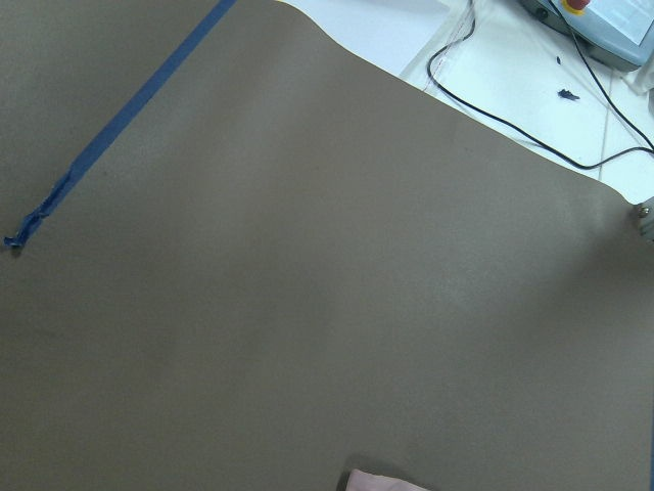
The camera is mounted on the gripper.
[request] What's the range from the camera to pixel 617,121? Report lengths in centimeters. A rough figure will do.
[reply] 61
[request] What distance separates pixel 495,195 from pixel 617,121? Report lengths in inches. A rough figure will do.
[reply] 15
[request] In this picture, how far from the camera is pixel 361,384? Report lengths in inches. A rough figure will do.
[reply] 11
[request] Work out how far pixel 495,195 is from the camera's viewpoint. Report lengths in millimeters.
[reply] 356
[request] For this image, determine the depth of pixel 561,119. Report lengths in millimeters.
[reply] 585
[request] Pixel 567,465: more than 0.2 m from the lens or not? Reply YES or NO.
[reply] YES
